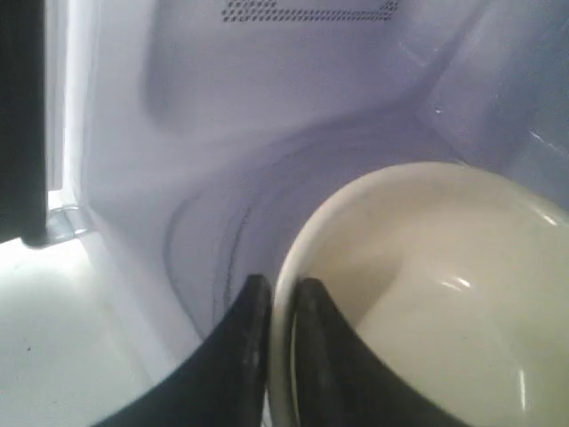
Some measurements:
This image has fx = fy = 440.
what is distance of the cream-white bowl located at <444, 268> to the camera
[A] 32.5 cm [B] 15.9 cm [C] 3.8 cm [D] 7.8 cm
[B] 15.9 cm
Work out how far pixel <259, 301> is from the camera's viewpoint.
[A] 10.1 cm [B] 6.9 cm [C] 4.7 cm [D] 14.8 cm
[A] 10.1 cm
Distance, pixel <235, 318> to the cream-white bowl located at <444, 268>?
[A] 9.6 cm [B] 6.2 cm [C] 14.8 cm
[A] 9.6 cm
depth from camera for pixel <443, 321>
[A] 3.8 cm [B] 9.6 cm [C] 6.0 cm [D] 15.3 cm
[D] 15.3 cm
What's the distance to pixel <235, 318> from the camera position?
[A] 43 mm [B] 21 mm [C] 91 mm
[C] 91 mm
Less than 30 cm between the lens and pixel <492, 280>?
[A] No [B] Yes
[B] Yes
